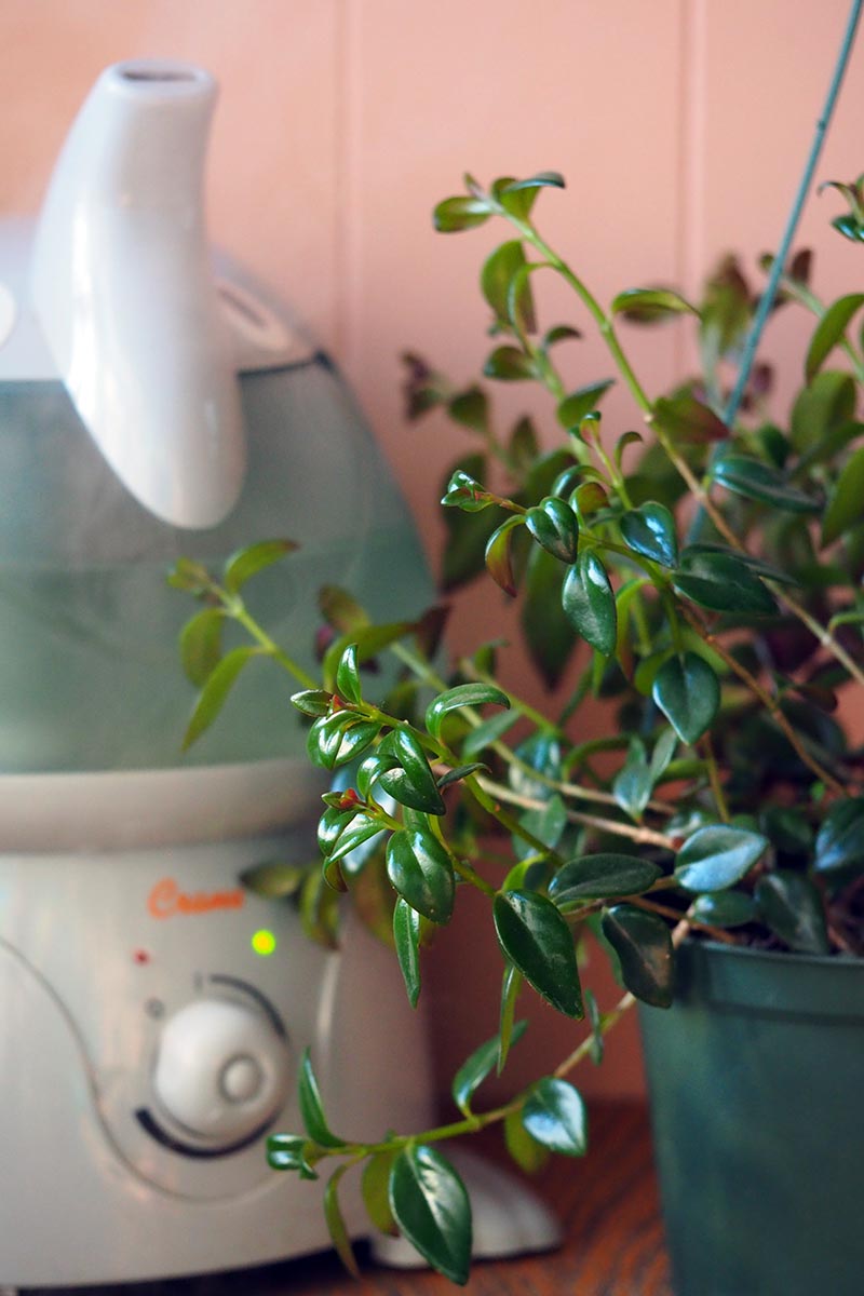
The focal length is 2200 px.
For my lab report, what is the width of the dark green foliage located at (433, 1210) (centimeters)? Looks like 1.6 centimeters.
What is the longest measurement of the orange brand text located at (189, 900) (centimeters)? 2.5 centimeters, roughly.
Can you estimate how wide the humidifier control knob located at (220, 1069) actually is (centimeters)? I'd say 3.6 centimeters.
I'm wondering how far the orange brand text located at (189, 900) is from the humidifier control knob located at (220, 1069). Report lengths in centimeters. That's roughly 4.4 centimeters.
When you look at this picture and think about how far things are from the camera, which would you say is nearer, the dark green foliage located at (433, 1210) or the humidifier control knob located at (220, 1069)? It's the dark green foliage.
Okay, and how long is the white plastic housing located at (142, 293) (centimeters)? 11.5 centimeters or so.
